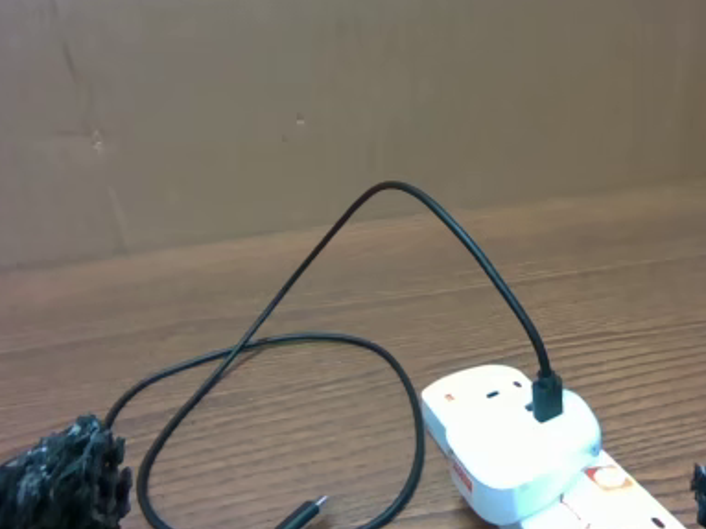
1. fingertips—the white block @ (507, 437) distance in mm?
190
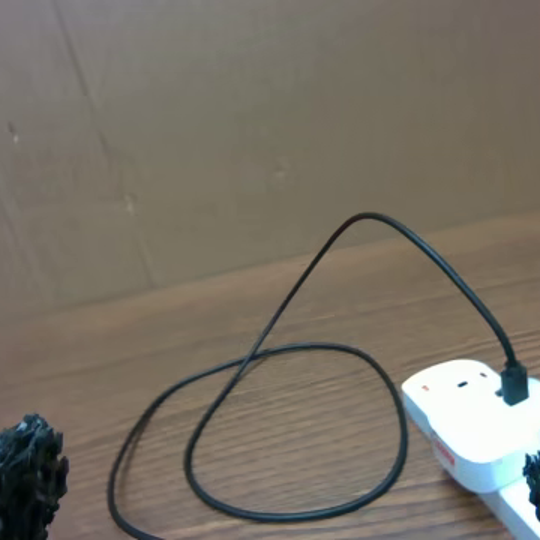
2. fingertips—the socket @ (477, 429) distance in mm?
192
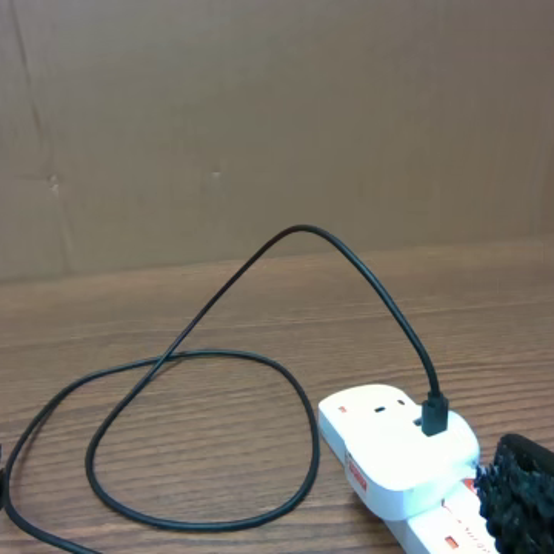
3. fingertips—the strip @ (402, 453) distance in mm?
196
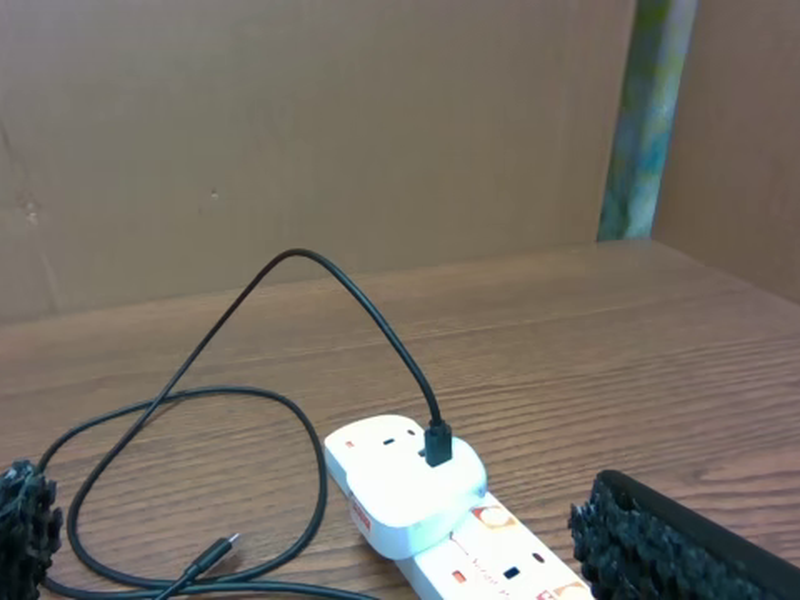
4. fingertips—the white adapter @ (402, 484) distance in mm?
189
